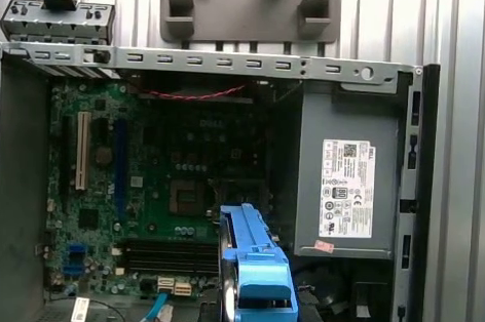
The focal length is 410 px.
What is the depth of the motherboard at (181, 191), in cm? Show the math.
True size ≈ 24.6 cm
Opposite edges: (48, 184), (267, 197)
Size in the image = √((267 − 48)² + (197 − 184)²) = 219 px
Distance = focal length × true size ÷ size in the image = 410 × 24.6 ÷ 219 = 46.1 cm
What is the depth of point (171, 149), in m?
0.457
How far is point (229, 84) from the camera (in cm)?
31.3
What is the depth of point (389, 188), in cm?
32.2
